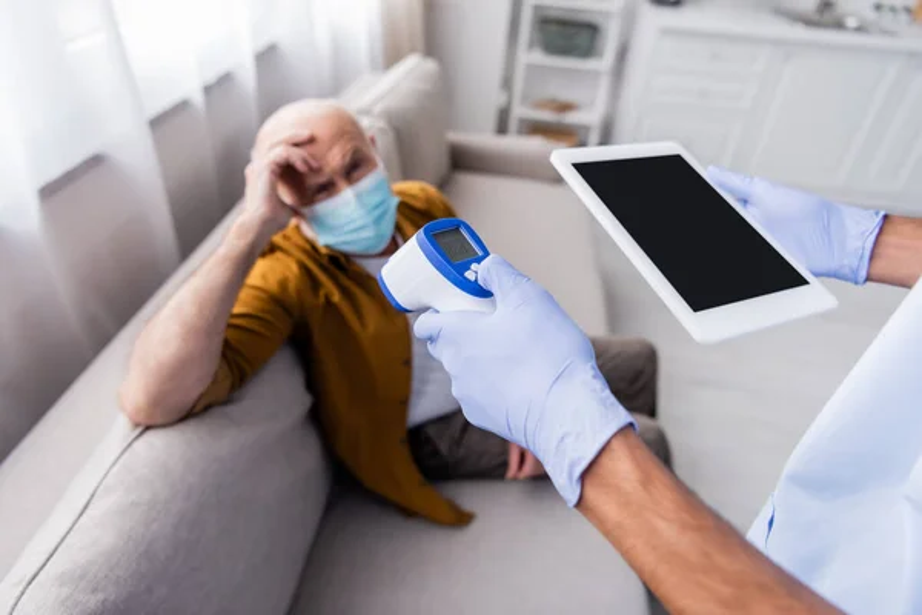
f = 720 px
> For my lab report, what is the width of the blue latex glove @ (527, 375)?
119 mm
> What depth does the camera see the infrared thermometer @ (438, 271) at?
636 mm
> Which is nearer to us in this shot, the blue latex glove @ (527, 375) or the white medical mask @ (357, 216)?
The blue latex glove
